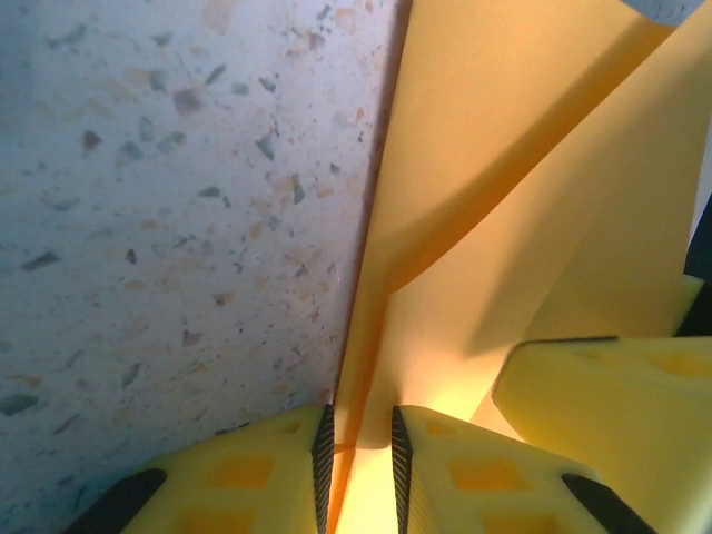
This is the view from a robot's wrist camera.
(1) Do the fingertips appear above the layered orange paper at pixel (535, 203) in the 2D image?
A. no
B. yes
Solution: A.
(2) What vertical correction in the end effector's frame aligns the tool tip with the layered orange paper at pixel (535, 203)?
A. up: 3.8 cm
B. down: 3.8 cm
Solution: A.
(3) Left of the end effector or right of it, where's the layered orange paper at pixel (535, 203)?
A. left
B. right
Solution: B.
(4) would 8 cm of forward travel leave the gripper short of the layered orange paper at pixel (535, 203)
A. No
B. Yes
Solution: A.
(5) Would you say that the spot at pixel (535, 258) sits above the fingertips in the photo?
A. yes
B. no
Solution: A.
